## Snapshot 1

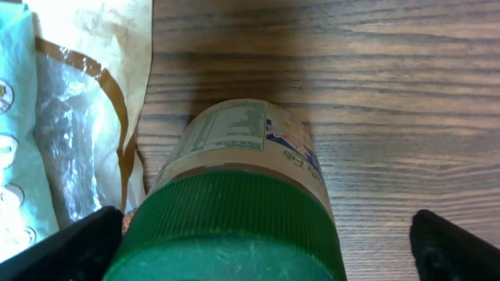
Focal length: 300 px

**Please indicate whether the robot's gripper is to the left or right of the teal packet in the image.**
right

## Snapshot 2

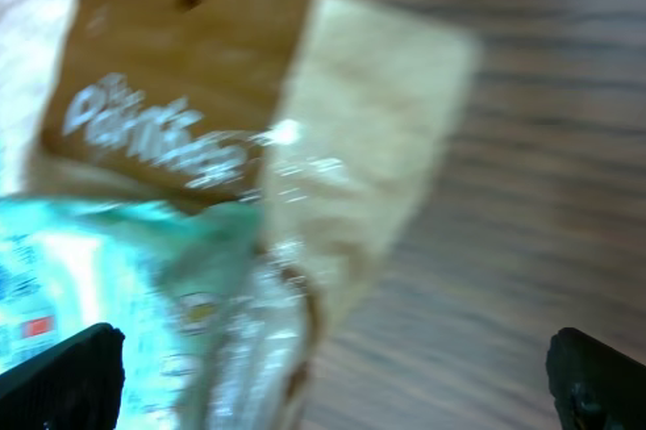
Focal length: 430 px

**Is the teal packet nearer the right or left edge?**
left

